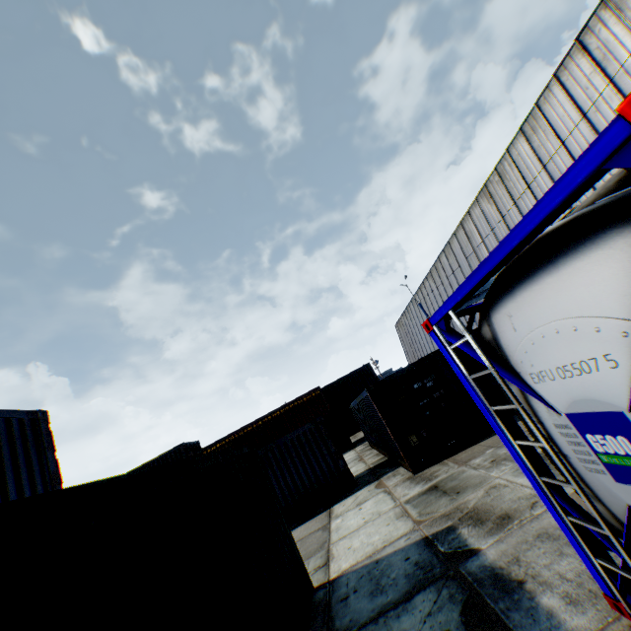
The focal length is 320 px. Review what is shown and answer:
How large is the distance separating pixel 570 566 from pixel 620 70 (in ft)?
57.9

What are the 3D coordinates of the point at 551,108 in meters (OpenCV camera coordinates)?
(11.62, -10.17, 15.53)

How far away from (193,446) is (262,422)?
7394 mm

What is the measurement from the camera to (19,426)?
22.5 ft

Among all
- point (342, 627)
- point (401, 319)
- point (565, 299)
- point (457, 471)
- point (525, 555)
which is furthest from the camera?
point (401, 319)

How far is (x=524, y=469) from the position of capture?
3.15 meters

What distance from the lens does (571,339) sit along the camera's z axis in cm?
196

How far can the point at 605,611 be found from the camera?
2828 millimetres

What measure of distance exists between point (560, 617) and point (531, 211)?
384cm

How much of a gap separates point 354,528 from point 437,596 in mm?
4450

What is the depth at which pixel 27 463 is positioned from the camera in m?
6.64

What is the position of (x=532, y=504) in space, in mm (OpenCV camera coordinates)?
(3451, 2997, 5008)

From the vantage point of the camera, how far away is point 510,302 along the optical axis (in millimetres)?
2465

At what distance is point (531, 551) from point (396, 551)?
103 inches

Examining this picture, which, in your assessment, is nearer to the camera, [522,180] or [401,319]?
[522,180]

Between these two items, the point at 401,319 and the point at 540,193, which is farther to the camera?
the point at 401,319

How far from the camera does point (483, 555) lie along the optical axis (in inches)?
175

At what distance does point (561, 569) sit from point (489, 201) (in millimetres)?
23102

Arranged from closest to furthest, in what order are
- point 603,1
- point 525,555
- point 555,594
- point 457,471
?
point 555,594
point 525,555
point 457,471
point 603,1

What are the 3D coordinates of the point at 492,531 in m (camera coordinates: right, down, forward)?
(2.73, 3.34, 4.88)

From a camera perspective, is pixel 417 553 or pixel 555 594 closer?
pixel 555 594

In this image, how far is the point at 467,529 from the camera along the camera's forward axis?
529 cm

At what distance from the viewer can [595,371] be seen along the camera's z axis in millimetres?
1863
